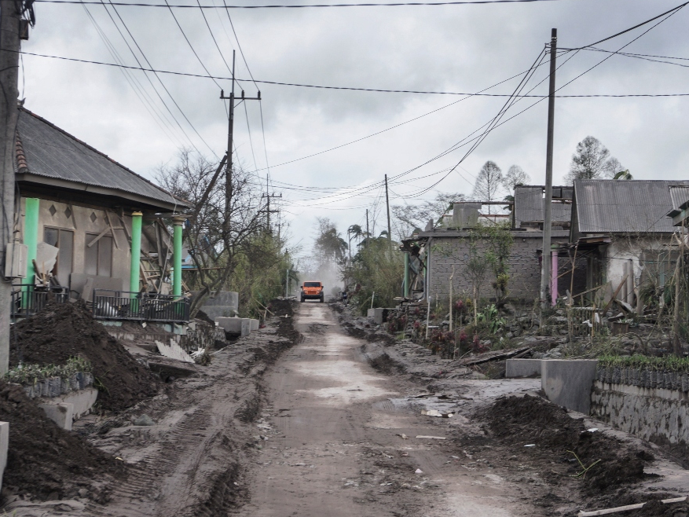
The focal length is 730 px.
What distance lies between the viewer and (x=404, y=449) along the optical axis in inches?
420

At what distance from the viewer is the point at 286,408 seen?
14.4m

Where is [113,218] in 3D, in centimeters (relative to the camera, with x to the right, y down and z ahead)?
(-711, -124, 2214)

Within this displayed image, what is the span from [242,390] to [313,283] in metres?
54.4

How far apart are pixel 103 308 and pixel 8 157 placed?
28.5 ft

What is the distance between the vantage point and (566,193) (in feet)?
118

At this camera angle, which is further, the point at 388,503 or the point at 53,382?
the point at 53,382

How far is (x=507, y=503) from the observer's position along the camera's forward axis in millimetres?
7969

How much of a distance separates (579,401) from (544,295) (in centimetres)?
972

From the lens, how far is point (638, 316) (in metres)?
19.9

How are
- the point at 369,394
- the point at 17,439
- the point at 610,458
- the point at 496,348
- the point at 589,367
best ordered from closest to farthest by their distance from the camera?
the point at 17,439 < the point at 610,458 < the point at 589,367 < the point at 369,394 < the point at 496,348

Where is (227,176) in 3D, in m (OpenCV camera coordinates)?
(-5.20, -3.64, 32.09)

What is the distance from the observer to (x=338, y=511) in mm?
7412

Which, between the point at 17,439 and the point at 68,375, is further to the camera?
the point at 68,375

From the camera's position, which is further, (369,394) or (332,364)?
(332,364)

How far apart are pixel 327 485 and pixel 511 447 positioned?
3.70 m

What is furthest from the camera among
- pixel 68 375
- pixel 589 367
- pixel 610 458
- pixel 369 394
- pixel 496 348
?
pixel 496 348

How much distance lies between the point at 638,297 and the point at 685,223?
4031 mm

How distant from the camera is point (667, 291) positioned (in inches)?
669

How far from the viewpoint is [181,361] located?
1763cm

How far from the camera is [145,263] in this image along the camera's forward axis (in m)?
25.4

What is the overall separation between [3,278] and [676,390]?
9.59 meters

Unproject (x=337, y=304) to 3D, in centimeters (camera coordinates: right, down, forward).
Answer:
(-64, 406, 6430)
